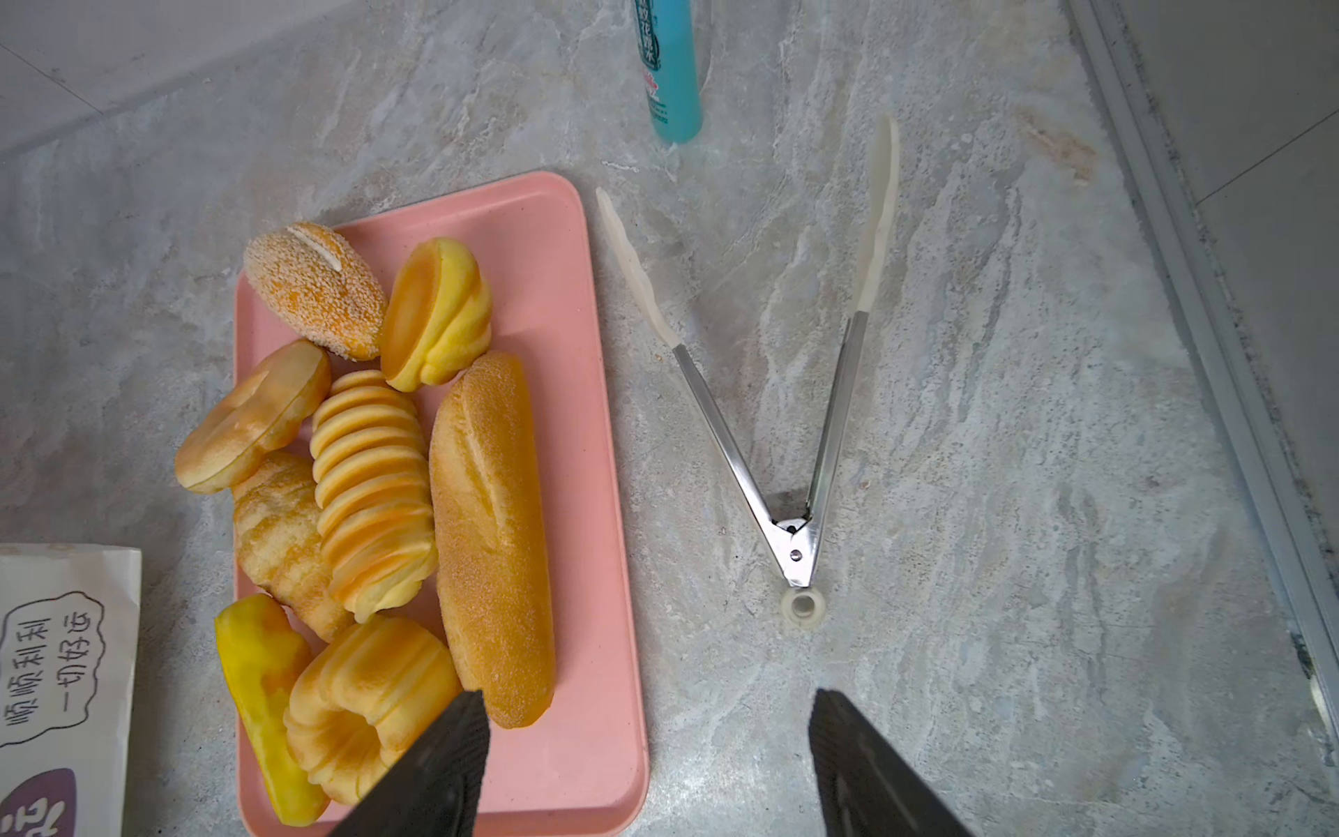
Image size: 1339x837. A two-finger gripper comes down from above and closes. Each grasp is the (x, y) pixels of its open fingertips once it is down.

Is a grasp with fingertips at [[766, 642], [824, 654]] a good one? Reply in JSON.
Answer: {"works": false, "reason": "misses"}

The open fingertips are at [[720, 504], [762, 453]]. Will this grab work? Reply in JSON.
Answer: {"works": true}

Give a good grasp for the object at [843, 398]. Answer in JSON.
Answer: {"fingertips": [[796, 432], [853, 443]]}

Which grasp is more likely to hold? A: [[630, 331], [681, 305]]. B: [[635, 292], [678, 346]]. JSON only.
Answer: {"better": "A", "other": "too_narrow"}

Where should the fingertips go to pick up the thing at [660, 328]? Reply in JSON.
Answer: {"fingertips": [[633, 333], [679, 306]]}

